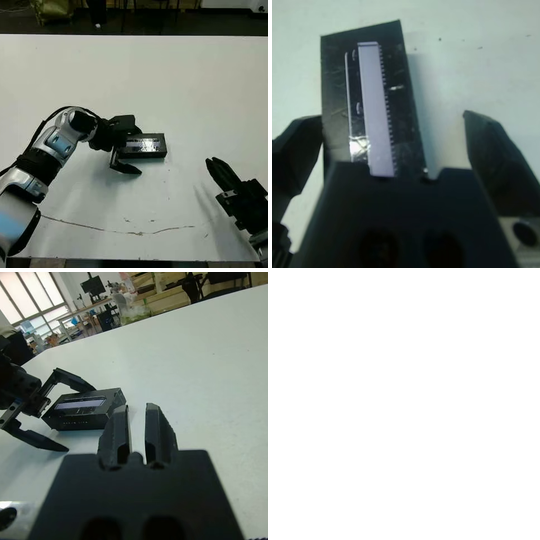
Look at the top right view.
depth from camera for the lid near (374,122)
9.4 centimetres
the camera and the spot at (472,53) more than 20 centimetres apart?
No
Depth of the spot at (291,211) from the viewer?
10.7 centimetres
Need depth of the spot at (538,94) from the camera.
11.4 centimetres
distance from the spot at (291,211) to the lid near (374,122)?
8.7 centimetres
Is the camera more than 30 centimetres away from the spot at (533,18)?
No
